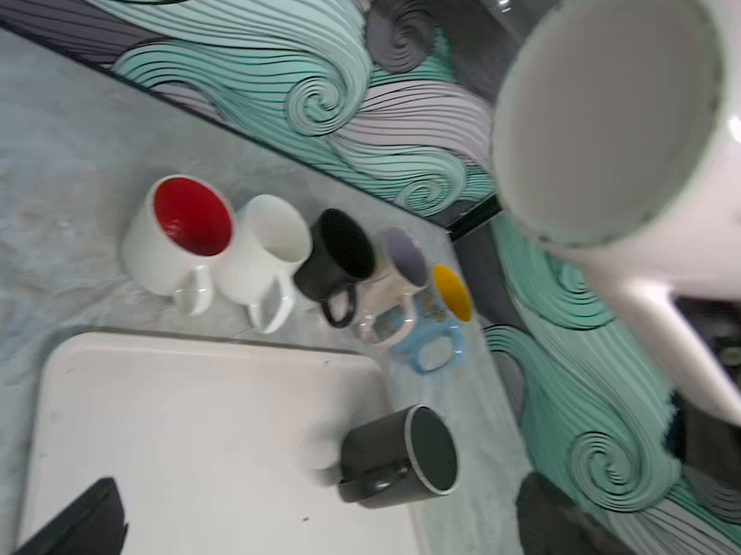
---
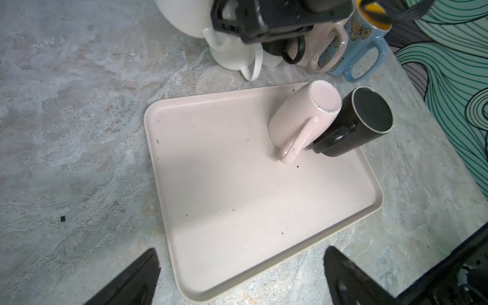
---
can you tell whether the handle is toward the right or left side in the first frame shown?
Right
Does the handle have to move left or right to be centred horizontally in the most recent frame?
Left
